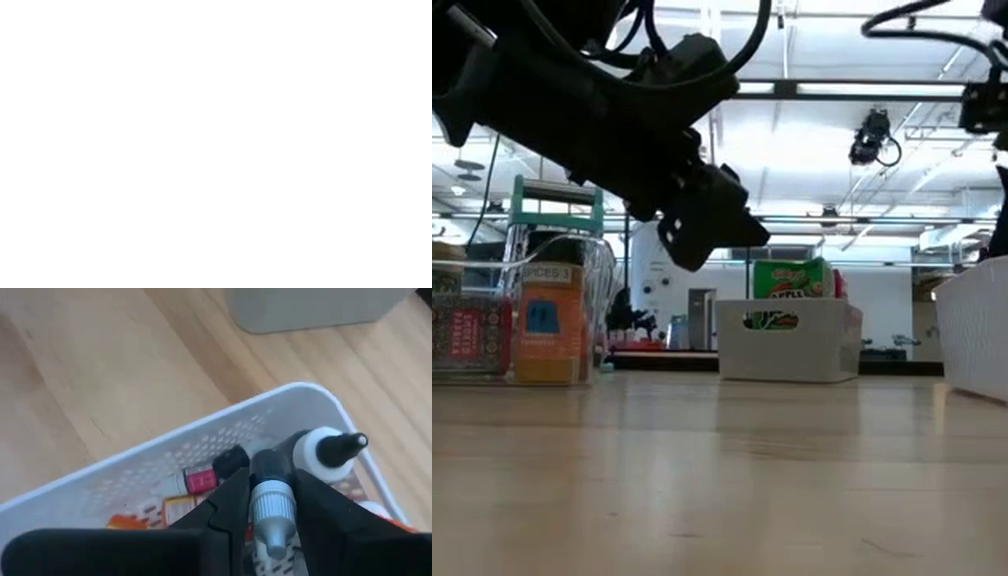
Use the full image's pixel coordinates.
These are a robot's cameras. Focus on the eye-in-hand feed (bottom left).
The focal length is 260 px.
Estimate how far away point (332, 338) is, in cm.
27.4
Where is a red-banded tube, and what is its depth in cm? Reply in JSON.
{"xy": [201, 480], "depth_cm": 18.1}
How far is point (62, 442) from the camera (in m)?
0.198
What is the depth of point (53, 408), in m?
0.203
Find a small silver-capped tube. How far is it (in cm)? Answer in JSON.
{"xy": [271, 516], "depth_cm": 8.1}
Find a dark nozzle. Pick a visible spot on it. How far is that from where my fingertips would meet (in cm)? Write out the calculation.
Where the fingertips would meet: pixel (276, 477), depth ~ 10.9 cm
Dark nozzle: pixel (329, 452), depth ~ 12.1 cm
Forward = object depth - fingertip depth = 12.1 - 10.9 = 1.2 cm
Right of the fingertips ~ 2.6 cm
Down from the fingertips ~ -1.0 cm
Distance = sqrt(forward**2 + right**2 + down**2) = sqrt(1.2**2 + 2.6**2 + (-1.0)**2) = 3.0 cm
